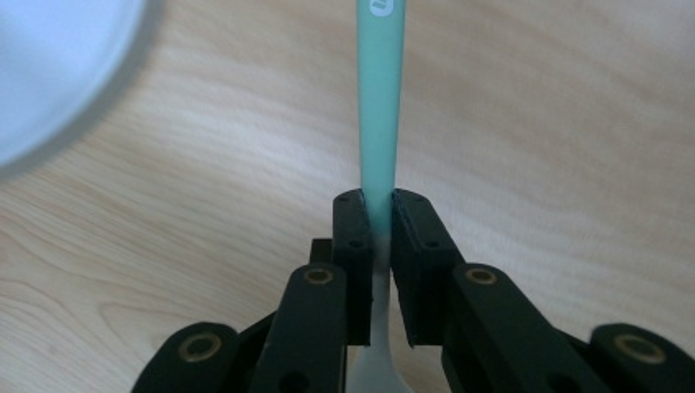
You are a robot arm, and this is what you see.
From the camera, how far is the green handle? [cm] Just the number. 8.5
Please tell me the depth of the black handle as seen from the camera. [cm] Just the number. Not in frame
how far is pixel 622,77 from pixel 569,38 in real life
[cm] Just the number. 3.2
